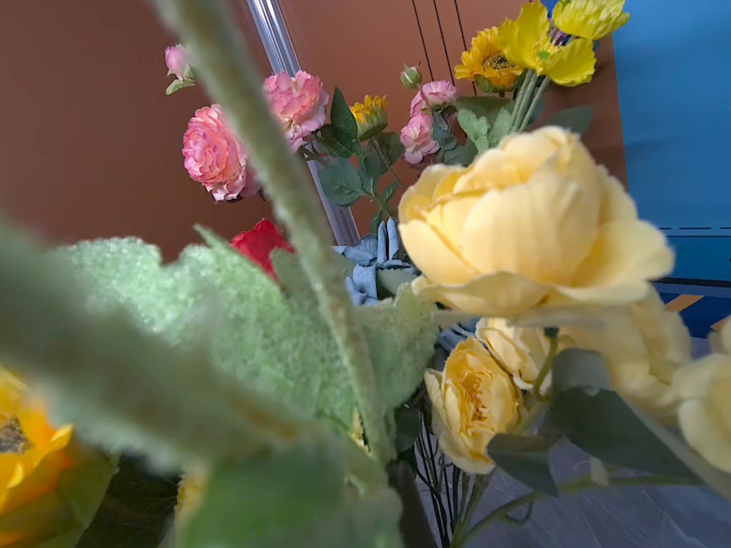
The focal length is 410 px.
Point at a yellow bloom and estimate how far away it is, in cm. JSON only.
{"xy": [526, 234], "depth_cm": 9.6}
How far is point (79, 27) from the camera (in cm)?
63.9
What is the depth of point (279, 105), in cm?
35.8
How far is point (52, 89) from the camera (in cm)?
61.8
